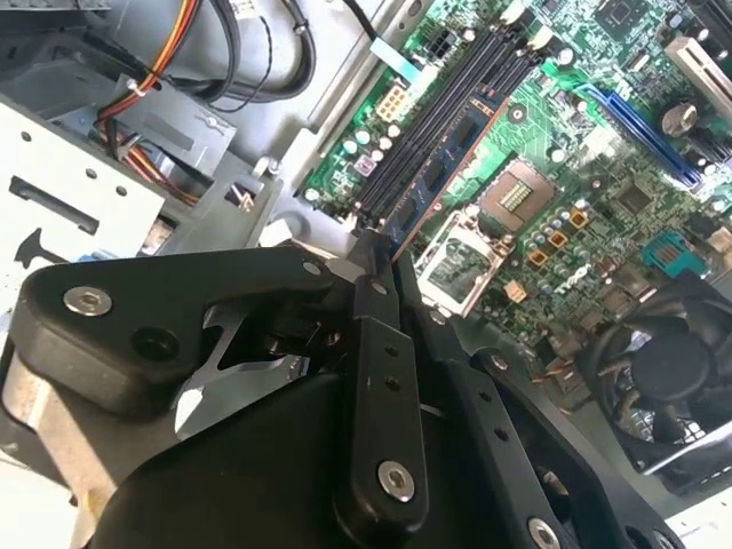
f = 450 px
1. Check the photo: how much farther is the ram at 448,170 than pixel 213,255 in centimeters?
Around 5 centimeters
2. From where this photo was taken, how far away is pixel 697,230 in centimeters?
Around 30 centimeters
3. Assess if pixel 501,33 is at a larger distance from the camera than pixel 593,177.
No
4. Estimate the camera's range to pixel 304,355. Measure in centimeters.
Around 11 centimeters
5. Is pixel 126,79 farther from the camera than pixel 103,160, or is it the other way around?
Pixel 126,79
6. Measure the straight-line distance from pixel 501,33 to the ram at 448,170. Measure in centimeters.
Around 15 centimeters
7. How far apart, point to point, are pixel 213,255 and pixel 103,160 in centimeters?
Around 8 centimeters
